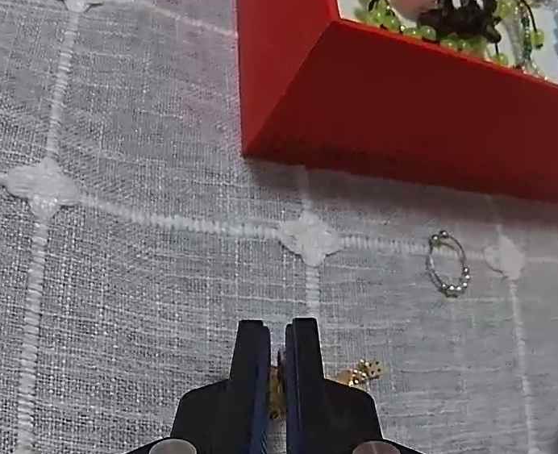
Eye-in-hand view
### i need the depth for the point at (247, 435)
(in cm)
Its depth is about 8.5 cm.

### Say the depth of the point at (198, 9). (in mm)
Looks like 182 mm.

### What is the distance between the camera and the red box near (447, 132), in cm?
About 16.0 cm.

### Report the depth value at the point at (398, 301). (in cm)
Around 16.5 cm.

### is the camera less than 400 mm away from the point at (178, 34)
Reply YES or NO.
YES

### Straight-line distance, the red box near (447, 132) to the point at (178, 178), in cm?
Around 7.5 cm.

